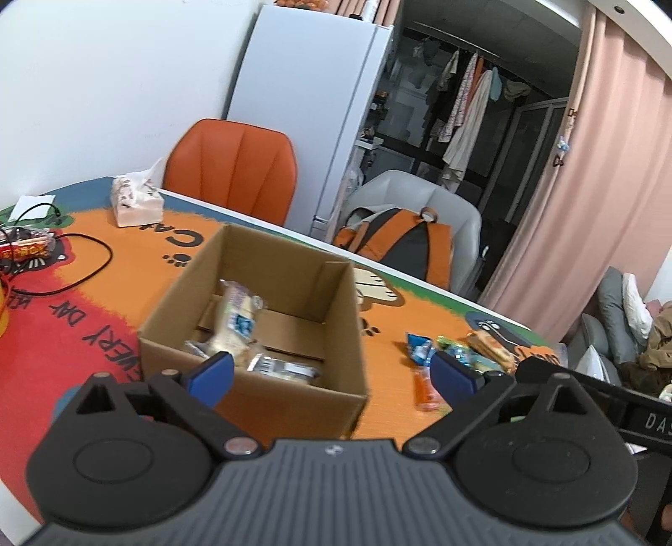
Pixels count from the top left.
Q: Of the tissue pack seen at (136, 201) and the orange chair seen at (233, 171), which one is farther from the camera?
A: My answer is the orange chair.
Q: Report the depth value at the point at (493, 478).
A: I'd estimate 45 millimeters.
Q: Range to the open cardboard box seen at (269, 252)?
A: 346 millimeters from the camera.
Q: I'd like the distance from the camera to the point at (277, 404).
A: 181 millimeters from the camera.
Q: Out of the point at (137, 49) and the cream wrapped packet seen at (237, 321), which is closer in?
A: Closer: the cream wrapped packet seen at (237, 321)
Q: Check which of the point at (561, 269) and the point at (225, 158) is farther from the camera.
A: Farther: the point at (561, 269)
Q: What distance separates the point at (556, 289) from the camera?
A: That's 1566 millimeters.
